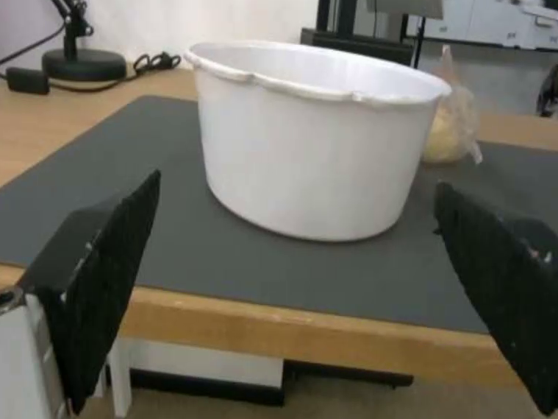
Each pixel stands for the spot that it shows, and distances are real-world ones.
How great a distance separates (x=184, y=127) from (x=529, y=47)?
3.174 meters

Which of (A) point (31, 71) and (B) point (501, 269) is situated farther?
(A) point (31, 71)

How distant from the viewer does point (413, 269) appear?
28.2 centimetres

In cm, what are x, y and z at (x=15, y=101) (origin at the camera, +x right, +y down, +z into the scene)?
(-38.3, -11.8, 49.7)

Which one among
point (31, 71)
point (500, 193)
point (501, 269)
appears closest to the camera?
point (501, 269)

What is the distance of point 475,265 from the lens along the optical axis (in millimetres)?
106

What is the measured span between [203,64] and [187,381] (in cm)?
103.5

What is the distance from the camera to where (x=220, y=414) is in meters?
1.113

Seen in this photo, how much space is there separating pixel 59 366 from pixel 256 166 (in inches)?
7.82

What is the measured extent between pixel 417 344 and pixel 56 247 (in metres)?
0.219

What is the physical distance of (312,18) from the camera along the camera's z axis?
31.44 inches

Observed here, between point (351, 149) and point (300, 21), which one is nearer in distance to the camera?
point (351, 149)

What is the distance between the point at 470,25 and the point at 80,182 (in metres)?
3.069

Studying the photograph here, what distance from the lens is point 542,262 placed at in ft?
0.272

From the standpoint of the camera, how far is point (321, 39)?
2.189 feet

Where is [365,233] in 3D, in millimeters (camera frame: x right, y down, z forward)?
(73, 15, 303)

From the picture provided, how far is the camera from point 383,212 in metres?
0.301

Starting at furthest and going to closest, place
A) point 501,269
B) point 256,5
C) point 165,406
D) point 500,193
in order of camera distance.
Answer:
point 165,406
point 256,5
point 500,193
point 501,269

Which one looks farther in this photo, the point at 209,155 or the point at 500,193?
the point at 500,193

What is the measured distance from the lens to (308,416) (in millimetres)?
1143

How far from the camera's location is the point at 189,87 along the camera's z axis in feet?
2.205

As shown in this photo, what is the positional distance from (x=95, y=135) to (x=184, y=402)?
2.898ft

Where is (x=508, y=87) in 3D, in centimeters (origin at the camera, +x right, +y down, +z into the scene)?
(192.4, -76.6, 300.0)
